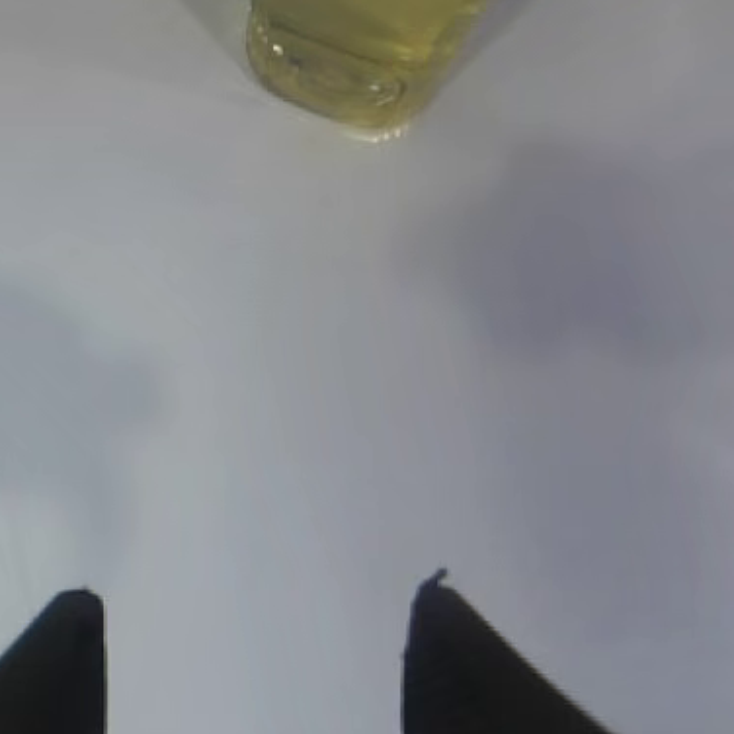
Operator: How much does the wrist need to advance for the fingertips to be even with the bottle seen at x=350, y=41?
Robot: That'd be 7.6 inches.
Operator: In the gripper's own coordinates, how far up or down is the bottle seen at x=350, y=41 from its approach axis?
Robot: Shift 2.8 inches up.
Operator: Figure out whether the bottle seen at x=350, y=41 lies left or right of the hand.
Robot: Looks like right.
